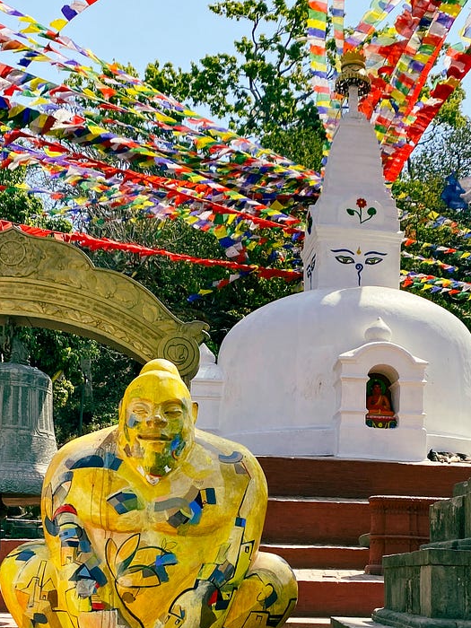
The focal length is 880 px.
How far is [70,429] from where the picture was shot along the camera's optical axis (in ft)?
98.2

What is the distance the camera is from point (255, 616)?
5.00 meters

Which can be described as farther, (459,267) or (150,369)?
(459,267)

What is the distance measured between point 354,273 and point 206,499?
1229cm

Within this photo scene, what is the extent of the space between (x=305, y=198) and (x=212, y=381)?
4.35 meters

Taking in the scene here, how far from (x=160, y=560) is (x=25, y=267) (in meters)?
2.94

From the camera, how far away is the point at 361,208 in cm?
1740

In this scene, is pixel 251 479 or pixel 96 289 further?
pixel 96 289

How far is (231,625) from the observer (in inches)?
195

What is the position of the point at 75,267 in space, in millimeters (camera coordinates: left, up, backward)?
(1226, 342, -6938)

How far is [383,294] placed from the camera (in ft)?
52.3

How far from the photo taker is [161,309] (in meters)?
6.77

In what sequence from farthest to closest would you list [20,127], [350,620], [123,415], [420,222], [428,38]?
[420,222], [428,38], [20,127], [350,620], [123,415]

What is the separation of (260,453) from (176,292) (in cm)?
1353

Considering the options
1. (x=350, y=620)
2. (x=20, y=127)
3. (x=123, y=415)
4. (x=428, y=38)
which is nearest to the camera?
(x=123, y=415)

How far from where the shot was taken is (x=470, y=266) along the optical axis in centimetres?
2768

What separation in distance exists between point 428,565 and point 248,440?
366 inches

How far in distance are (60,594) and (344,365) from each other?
9.48 meters

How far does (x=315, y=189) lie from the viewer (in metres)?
17.7

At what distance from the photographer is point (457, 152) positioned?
33.2 m

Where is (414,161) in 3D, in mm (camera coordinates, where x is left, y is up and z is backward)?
(-6597, 5516, -32772)

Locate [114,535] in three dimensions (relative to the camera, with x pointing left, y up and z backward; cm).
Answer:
(70, -128, -502)

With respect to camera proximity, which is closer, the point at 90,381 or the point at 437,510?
the point at 437,510
